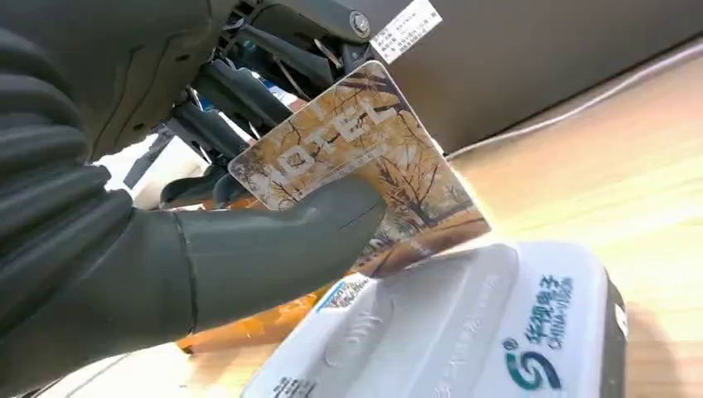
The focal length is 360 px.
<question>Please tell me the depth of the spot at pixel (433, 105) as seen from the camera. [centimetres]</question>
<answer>35.9 cm</answer>
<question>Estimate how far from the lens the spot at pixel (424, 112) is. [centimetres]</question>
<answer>36.8 cm</answer>
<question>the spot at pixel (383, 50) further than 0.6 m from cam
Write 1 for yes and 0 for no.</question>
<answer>0</answer>
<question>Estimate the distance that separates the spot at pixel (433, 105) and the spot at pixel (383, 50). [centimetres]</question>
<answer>7.3 cm</answer>
